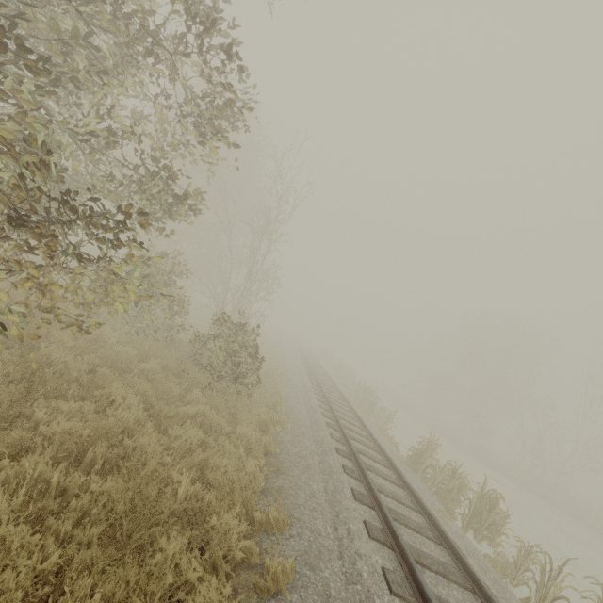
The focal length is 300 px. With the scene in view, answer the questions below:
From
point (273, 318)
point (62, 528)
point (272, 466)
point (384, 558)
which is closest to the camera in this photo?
point (62, 528)

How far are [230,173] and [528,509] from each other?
31.1 meters

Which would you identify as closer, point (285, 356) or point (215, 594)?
point (215, 594)

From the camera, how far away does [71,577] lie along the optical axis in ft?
9.10

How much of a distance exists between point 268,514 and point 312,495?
1483 millimetres

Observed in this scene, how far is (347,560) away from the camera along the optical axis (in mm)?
4301

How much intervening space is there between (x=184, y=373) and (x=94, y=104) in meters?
6.64

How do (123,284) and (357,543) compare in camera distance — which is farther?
(357,543)

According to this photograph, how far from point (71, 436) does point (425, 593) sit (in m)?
5.16

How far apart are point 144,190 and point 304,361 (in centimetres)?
1972

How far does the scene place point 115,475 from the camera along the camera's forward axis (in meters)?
4.03

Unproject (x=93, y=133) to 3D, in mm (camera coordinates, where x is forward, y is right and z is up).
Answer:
(5051, -3480, 2817)

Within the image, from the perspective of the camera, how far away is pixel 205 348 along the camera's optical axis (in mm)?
9070

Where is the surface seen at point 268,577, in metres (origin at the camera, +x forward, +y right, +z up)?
(3.51, -0.38, -3.20)

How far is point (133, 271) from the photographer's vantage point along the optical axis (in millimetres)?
4402

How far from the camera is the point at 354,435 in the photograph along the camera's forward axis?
34.7 ft

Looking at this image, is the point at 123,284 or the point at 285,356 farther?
the point at 285,356

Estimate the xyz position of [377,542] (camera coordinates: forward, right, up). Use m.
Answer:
(4.92, 1.24, -3.93)

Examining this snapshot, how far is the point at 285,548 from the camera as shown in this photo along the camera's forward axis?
4039 mm

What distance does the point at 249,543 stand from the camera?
3.74m

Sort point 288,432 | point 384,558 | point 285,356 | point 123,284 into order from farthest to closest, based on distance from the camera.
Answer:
point 285,356 > point 288,432 > point 384,558 > point 123,284

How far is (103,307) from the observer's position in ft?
31.9
